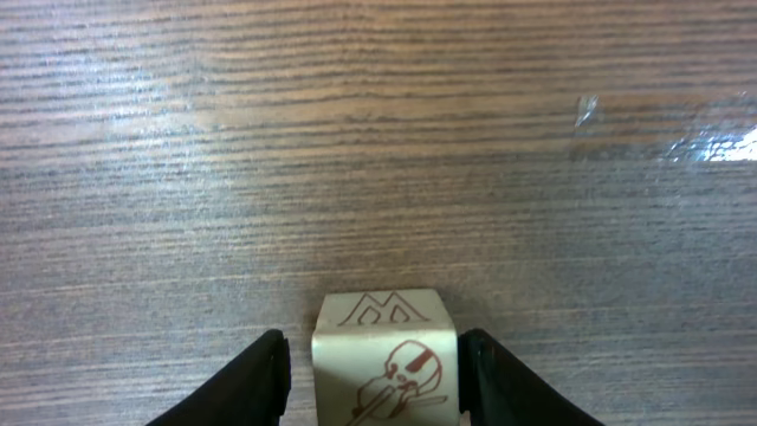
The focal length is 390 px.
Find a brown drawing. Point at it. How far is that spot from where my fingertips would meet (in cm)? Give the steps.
Where the fingertips would meet: at (375, 349), depth: about 9.5 cm
Brown drawing: at (390, 394), depth: about 8.1 cm
Forward = object depth - fingertip depth = 8.1 - 9.5 = -1.4 cm
Right of the fingertips: about 0.3 cm
Down from the fingertips: about 0.5 cm
Distance = sqrt(forward^2 + right^2 + down^2) = sqrt((-1.4)^2 + 0.3^2 + 0.5^2) = 1.5 cm
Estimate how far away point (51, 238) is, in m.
0.108
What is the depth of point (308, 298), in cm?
11.0
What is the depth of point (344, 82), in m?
0.104
